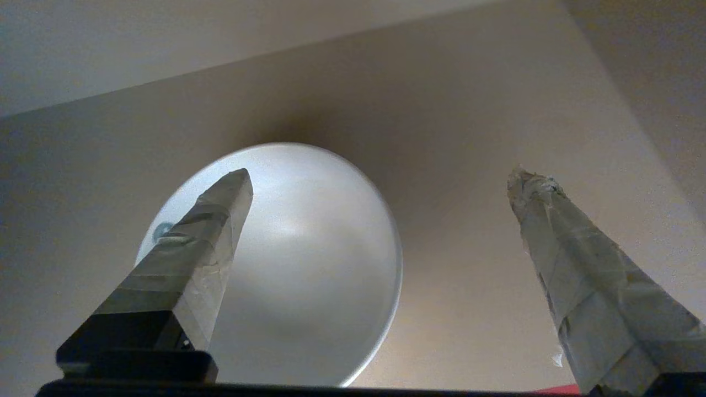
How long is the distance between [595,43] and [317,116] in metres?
0.19

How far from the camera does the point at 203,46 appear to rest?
0.885 feet

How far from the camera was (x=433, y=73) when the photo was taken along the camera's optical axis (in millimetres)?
248

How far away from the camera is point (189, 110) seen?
0.27 metres

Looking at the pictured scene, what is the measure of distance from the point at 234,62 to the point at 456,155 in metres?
0.19

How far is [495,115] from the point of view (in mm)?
226

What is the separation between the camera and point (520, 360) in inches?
6.64

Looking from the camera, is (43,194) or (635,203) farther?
(43,194)

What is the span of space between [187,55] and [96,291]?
182 millimetres

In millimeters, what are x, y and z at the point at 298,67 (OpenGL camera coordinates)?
(-44, 102, -272)

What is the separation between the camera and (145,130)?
27.0 centimetres

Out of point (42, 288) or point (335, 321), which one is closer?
point (335, 321)

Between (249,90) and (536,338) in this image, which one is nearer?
(536,338)

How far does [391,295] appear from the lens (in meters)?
0.14

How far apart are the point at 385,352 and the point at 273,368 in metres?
0.06

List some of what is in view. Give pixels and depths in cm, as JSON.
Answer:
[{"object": "dish", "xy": [309, 247], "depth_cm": 19.8}]

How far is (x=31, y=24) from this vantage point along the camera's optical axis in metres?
0.24

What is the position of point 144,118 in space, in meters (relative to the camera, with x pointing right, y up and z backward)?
(-0.166, 0.064, -0.276)
